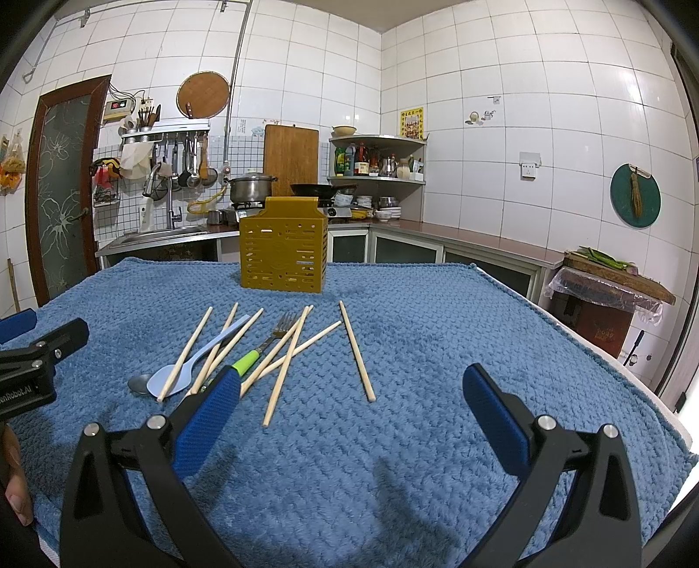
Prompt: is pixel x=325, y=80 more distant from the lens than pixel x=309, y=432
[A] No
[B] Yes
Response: [B] Yes

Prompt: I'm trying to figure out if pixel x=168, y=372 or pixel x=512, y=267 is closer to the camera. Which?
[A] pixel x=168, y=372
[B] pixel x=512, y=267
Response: [A] pixel x=168, y=372

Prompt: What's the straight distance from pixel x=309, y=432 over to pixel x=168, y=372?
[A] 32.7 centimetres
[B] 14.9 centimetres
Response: [B] 14.9 centimetres

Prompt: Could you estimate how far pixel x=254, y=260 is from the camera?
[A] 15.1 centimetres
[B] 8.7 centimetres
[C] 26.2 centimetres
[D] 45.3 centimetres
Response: [D] 45.3 centimetres

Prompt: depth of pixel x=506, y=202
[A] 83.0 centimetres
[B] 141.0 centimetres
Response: [B] 141.0 centimetres

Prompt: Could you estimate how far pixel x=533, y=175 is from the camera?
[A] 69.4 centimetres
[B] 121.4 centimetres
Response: [B] 121.4 centimetres

